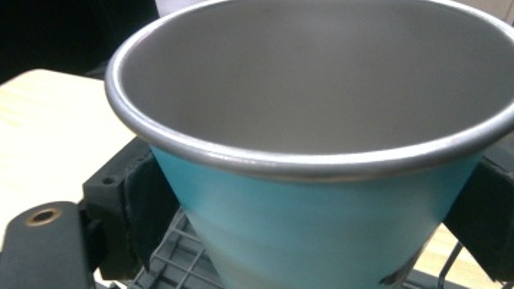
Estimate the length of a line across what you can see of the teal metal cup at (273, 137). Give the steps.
Actual size: about 5.1 cm
Edges: (141, 137), (500, 137)
Apparent size = 500 - 141 = 359 px
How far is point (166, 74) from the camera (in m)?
0.079
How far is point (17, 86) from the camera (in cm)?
46.0
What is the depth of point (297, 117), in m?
0.117
